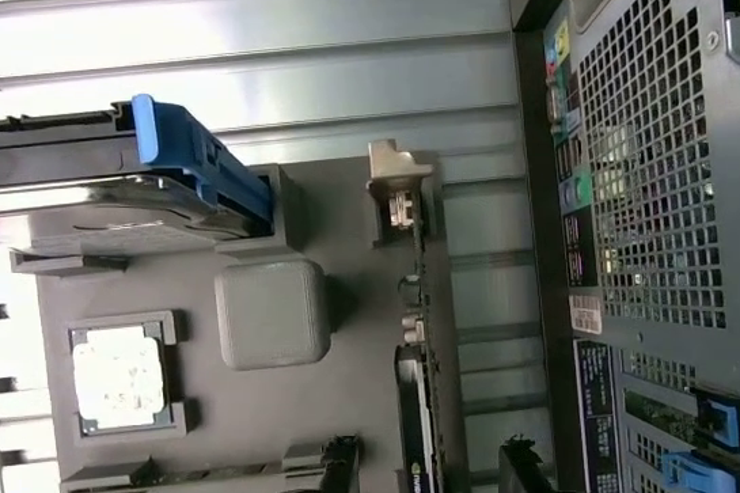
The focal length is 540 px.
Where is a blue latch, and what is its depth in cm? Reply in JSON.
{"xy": [693, 477], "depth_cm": 16.4}
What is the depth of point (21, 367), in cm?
28.9
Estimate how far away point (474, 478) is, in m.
0.297
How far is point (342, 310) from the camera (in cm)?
28.7
